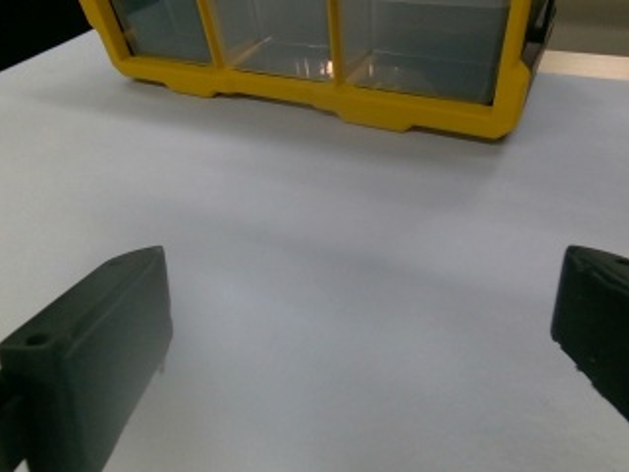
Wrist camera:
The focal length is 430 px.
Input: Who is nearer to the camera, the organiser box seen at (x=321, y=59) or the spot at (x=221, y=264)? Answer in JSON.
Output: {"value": "spot at (x=221, y=264)"}
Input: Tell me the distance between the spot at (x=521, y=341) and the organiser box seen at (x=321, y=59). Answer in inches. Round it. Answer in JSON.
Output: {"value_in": 10}
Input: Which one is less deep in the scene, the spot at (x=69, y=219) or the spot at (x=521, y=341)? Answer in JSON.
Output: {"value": "spot at (x=521, y=341)"}
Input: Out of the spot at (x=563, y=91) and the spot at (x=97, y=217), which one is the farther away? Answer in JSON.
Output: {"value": "spot at (x=563, y=91)"}
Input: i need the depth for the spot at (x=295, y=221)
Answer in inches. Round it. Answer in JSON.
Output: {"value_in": 10}
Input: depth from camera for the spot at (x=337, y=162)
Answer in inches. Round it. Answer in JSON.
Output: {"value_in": 12}
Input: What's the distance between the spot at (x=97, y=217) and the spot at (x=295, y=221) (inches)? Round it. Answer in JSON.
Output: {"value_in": 5}
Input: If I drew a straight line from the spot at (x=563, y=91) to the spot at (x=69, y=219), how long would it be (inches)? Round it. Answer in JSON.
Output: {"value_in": 15}
